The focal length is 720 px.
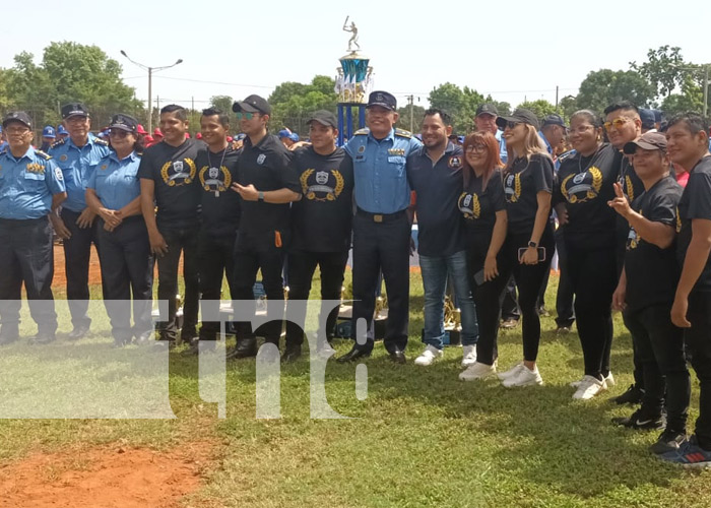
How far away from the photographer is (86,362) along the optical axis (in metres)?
6.89

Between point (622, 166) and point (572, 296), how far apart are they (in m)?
2.68

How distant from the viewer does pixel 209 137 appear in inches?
271

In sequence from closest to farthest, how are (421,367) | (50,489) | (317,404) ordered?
(50,489)
(317,404)
(421,367)

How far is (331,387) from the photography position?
19.7 ft

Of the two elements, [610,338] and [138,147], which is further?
[138,147]

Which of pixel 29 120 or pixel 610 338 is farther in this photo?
pixel 29 120

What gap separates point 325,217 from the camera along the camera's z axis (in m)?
6.70

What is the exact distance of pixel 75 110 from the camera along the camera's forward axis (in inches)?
309

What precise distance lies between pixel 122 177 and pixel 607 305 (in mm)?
4757

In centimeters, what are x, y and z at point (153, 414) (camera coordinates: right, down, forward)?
(-153, 121, 548)

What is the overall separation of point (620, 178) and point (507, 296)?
3365 mm

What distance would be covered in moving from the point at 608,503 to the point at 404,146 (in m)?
3.71

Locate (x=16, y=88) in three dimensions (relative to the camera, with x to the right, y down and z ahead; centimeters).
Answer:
(-3535, -1722, 7538)

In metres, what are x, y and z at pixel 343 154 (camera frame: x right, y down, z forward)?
(-0.11, -0.93, 6.77)

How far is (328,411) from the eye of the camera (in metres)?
5.45

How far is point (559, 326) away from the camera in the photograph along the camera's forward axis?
318 inches

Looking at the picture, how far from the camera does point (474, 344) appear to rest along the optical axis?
266 inches

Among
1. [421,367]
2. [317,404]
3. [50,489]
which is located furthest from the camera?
[421,367]

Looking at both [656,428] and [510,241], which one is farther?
[510,241]

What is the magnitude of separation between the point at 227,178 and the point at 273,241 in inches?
30.3

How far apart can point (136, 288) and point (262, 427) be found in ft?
9.44

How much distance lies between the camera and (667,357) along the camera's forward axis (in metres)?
4.50
